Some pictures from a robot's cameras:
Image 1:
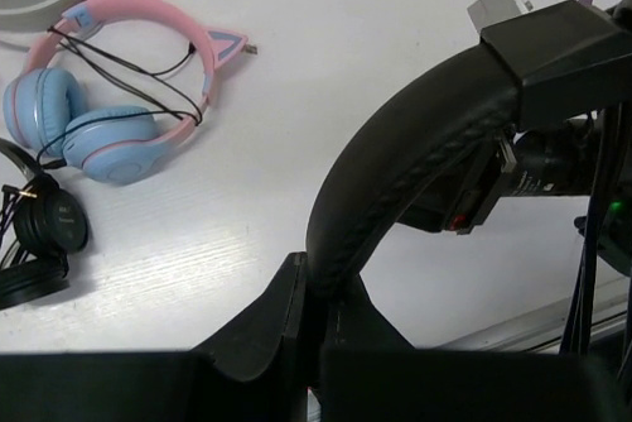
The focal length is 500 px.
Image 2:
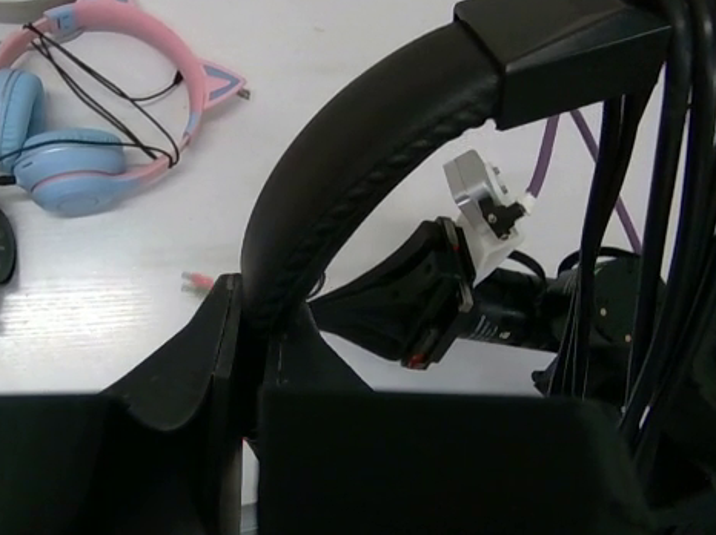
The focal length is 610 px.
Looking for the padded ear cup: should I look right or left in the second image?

left

